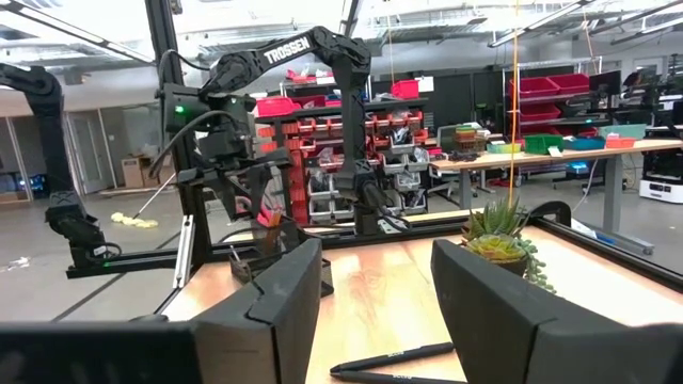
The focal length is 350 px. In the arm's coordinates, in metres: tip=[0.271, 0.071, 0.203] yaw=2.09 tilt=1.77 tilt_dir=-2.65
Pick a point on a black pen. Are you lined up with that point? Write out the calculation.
Black pen: pixel (428, 351)
Where the gripper would land if lowered straight down: below the image
Gap right in the image ≈ 0.058 m
Gap up in the image ≈ 0.240 m
Image right, in the arm's axes = (cos(yaw), sin(yaw)) = (cos(2.09), sin(2.09)) = (-0.496, 0.868)
Image up, in the arm's axes = (-sin(yaw), cos(yaw)) = (-0.868, -0.496)
Move = gap right × image right + gap up × image up = 0.058 × (-0.496, 0.868) + 0.240 × (-0.868, -0.496) = (-0.237, -0.069) m
Goal = tip + move = (0.271, 0.071) + (-0.237, -0.069) = (0.034, 0.002) m
Length of the move = √((-0.237)² + (-0.069)²) = 0.247 m
Lined up (within 0.02 m)? 0.247 ≥ 0.02, so no
